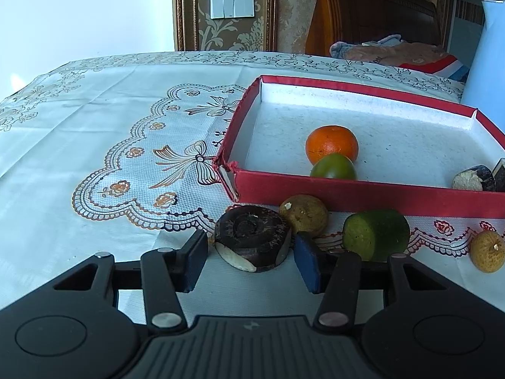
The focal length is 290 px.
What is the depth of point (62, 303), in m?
0.06
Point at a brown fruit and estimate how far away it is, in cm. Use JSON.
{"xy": [304, 214], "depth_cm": 16.7}
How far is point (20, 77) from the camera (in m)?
0.61
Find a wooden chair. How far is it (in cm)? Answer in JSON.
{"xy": [368, 14], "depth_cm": 123.4}
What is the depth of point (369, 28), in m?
1.28
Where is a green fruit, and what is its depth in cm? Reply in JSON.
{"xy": [333, 167], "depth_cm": 19.0}
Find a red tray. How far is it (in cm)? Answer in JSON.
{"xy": [386, 196], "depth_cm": 17.6}
